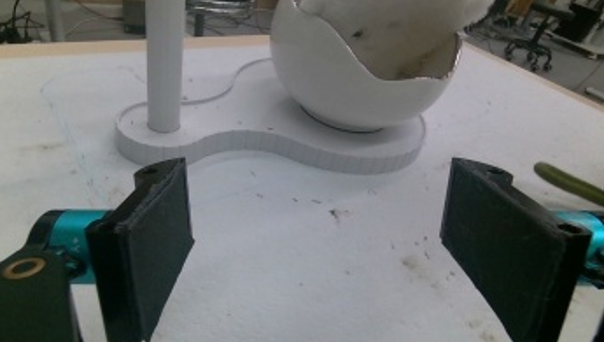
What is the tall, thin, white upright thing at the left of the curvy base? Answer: It is a white post standing up from the base.
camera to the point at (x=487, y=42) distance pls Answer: 3509 millimeters
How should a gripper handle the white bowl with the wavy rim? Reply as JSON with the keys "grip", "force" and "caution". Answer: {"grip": "close on the rim or wall with both fingers", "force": "gentle", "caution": "it may be attached to the base or breakable, so test lightly before lifting and keep it level"}
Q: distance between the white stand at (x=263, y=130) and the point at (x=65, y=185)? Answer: 127 millimeters
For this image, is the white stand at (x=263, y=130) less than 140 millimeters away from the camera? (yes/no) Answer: No
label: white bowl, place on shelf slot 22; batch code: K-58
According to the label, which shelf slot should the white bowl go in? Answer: The white bowl should go in shelf slot 22.
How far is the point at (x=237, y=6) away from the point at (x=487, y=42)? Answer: 3117 millimeters
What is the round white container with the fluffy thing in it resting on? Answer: It is resting on a curvy white base that sits on the table.
